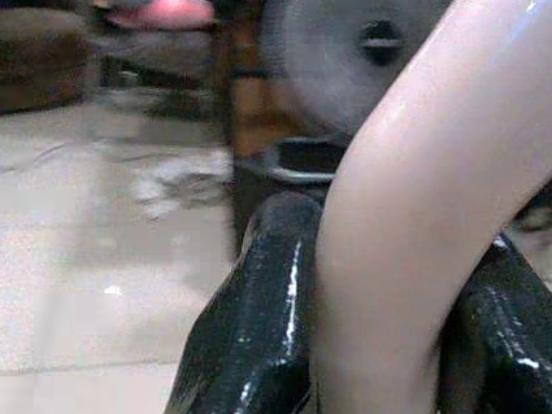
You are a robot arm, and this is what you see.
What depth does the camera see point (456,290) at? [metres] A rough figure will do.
The camera is 0.07 metres from point (456,290).
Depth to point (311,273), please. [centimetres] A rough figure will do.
Somewhere near 7 centimetres.
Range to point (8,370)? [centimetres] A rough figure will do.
About 104 centimetres.
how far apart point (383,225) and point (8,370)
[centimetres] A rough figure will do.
Looks like 114 centimetres.
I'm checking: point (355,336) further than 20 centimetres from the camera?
Nope
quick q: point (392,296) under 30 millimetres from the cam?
Nope
